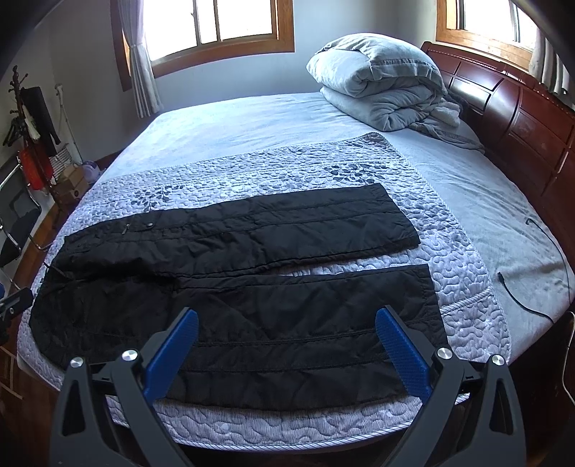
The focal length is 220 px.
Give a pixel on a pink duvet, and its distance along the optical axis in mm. I don't see any pink duvet in this image.
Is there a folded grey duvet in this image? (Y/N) Y
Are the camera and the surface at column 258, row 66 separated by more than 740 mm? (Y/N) Y
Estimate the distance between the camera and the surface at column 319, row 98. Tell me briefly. Depth: 1134 mm.
